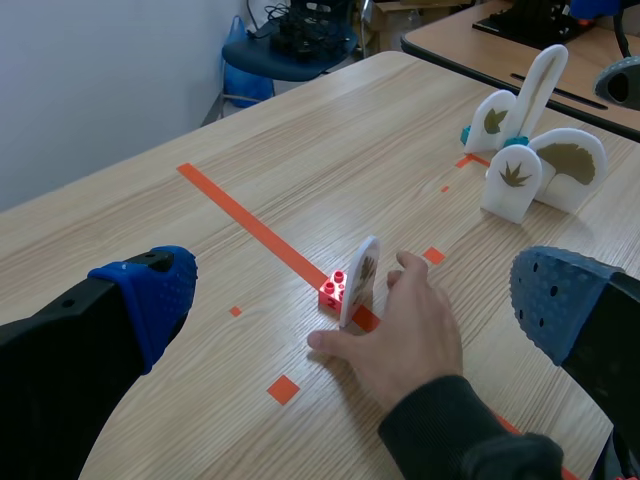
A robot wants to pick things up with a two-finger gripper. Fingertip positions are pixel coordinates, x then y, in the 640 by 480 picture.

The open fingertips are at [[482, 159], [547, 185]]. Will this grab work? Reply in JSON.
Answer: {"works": true}

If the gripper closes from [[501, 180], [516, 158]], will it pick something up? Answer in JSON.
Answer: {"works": true}

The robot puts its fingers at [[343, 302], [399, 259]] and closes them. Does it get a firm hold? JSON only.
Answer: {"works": false, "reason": "slips"}

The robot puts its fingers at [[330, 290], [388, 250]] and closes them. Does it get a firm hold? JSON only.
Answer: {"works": true}

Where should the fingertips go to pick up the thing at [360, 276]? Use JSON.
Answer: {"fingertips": [[346, 262], [377, 277]]}

